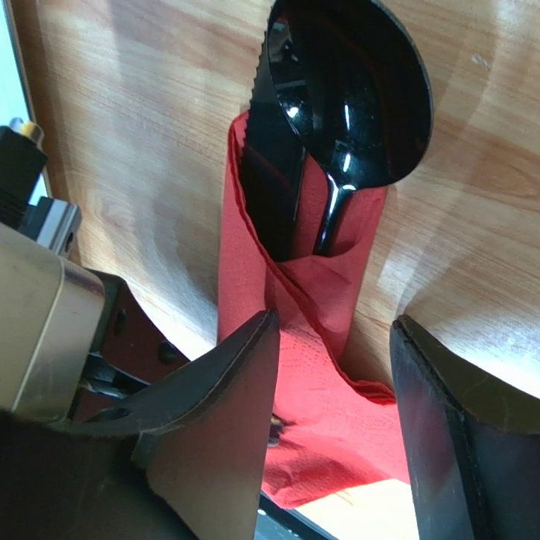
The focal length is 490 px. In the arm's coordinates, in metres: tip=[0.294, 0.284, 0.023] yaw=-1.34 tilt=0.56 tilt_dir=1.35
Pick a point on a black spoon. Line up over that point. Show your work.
Black spoon: at (350, 79)
Going straight down, the gripper lands at: (337, 323)
Error right in the image: about 0.010 m
Error up in the image: about 0.077 m
Image right, in the arm's axes = (cos(yaw), sin(yaw)) = (cos(-1.34), sin(-1.34)) = (0.229, -0.973)
Image up, in the arm's axes = (-sin(yaw), cos(yaw)) = (0.973, 0.229)
Move = error right * image right + error up * image up = 0.010 * (0.229, -0.973) + 0.077 * (0.973, 0.229) = (0.077, 0.008) m
Target = tip + move = (0.294, 0.284) + (0.077, 0.008) = (0.371, 0.292) m
Length of the move = sqrt(0.077^2 + 0.008^2) = 0.077 m
Already lined up (within 0.02 m)? 0.077 >= 0.02, so no
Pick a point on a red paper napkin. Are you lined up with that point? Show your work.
Red paper napkin: at (337, 452)
Going straight down, the gripper lands at: (337, 323)
Error right in the image: about -0.004 m
Error up in the image: about -0.079 m
Image right, in the arm's axes = (cos(yaw), sin(yaw)) = (cos(-1.34), sin(-1.34)) = (0.229, -0.973)
Image up, in the arm's axes = (-sin(yaw), cos(yaw)) = (0.973, 0.229)
Move = error right * image right + error up * image up = -0.004 * (0.229, -0.973) + (-0.079) * (0.973, 0.229) = (-0.078, -0.014) m
Target = tip + move = (0.294, 0.284) + (-0.078, -0.014) = (0.216, 0.270) m
Length of the move = sqrt((-0.078)^2 + (-0.014)^2) = 0.079 m
Lined up (within 0.02 m)? 0.079 >= 0.02, so no
